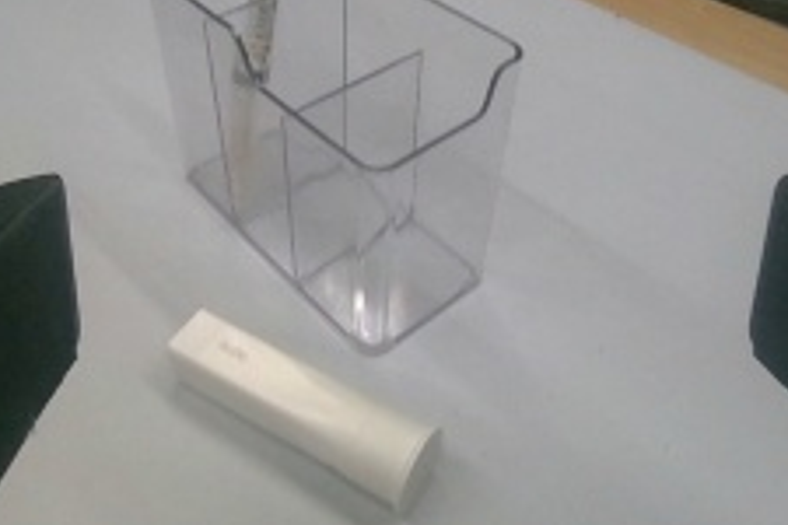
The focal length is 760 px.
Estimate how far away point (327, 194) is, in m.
0.231
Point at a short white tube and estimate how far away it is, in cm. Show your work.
Location: (376, 446)
Endpoints: (284, 434), (322, 371)
Size in the image = √((322 - 284)² + (434 - 371)²) = 74 px
True size ≈ 2.1 cm
Depth = focal length × true size / size in the image = 760 × 2.1 / 74 = 21.6 cm
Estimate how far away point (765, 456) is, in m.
0.235
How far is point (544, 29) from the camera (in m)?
0.428
